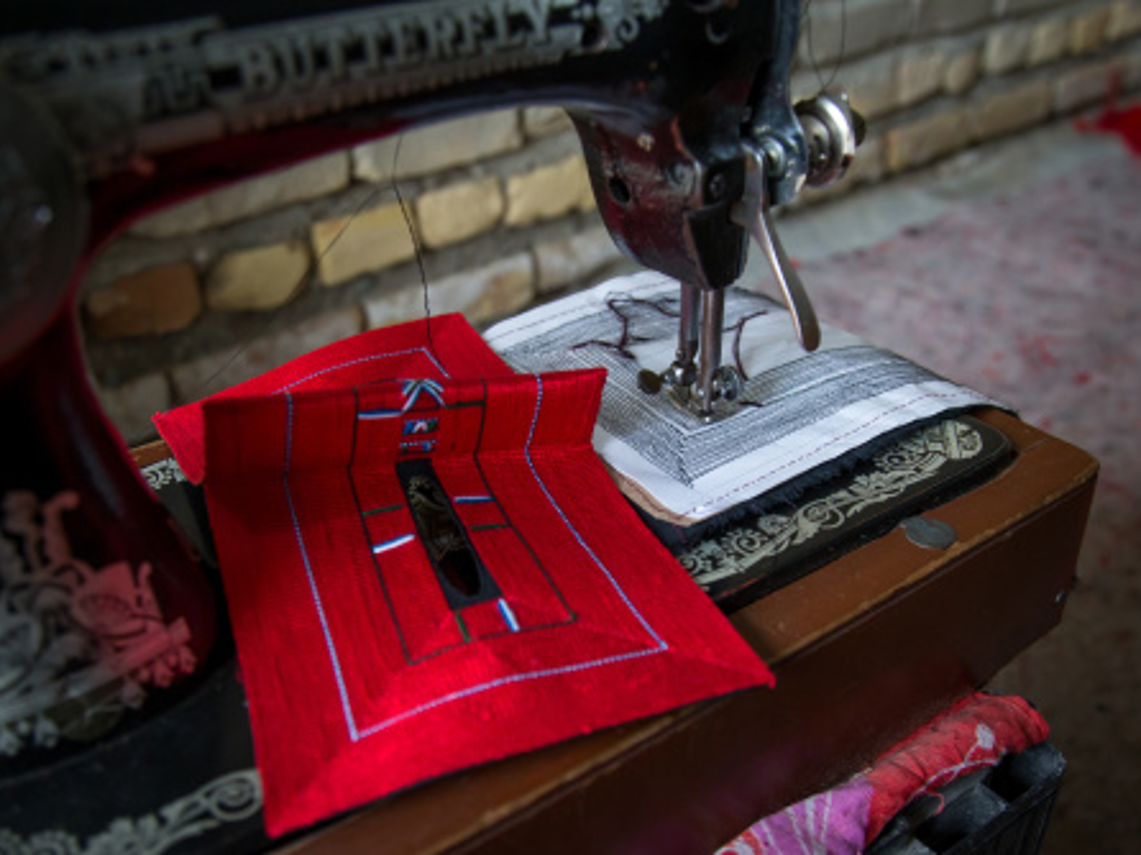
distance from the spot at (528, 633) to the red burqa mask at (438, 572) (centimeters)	3.6
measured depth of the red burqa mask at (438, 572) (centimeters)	49.6
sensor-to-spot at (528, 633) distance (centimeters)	47.7
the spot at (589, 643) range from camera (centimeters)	47.9
